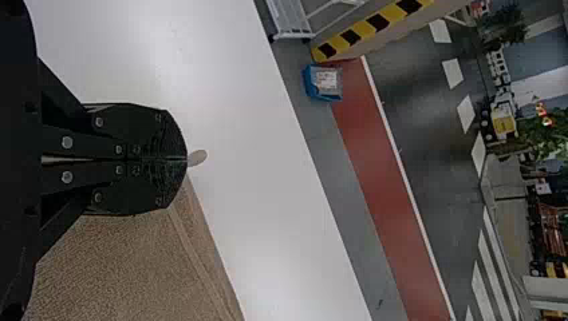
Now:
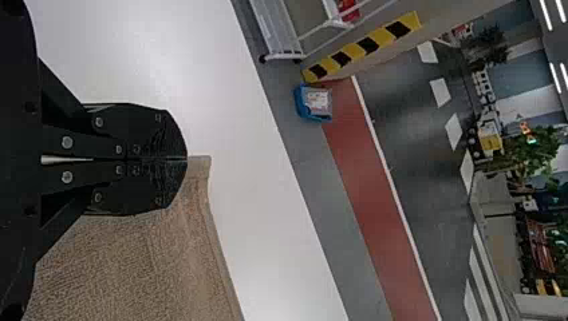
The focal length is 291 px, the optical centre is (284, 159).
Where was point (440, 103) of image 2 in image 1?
[452, 85]
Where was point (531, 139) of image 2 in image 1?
[546, 121]
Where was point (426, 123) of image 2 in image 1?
[437, 105]
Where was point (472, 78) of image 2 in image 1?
[486, 58]
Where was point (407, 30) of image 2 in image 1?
[419, 5]
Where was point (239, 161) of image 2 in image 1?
[254, 121]
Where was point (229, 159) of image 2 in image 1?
[245, 119]
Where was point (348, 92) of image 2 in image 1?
[358, 73]
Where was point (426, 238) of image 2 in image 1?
[435, 220]
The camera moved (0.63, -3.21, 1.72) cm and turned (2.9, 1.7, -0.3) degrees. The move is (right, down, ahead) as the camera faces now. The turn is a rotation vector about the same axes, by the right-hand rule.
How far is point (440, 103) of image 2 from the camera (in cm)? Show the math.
Same point in image 1: (452, 85)
Lens distortion: small
Without the rotation = (452, 85) rotated by (-2.9, -1.7, 0.3) degrees = (439, 102)
Shift in x = 439 - 440 = -1 px, too small to triangulate
Depth ~ 599.5 cm
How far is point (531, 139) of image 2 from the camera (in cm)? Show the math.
Same point in image 1: (546, 121)
Lens distortion: small
Without the rotation = (546, 121) rotated by (-2.9, -1.7, 0.3) degrees = (530, 138)
Shift in x = 530 - 531 = -1 px, too small to triangulate
Depth ~ 712.9 cm
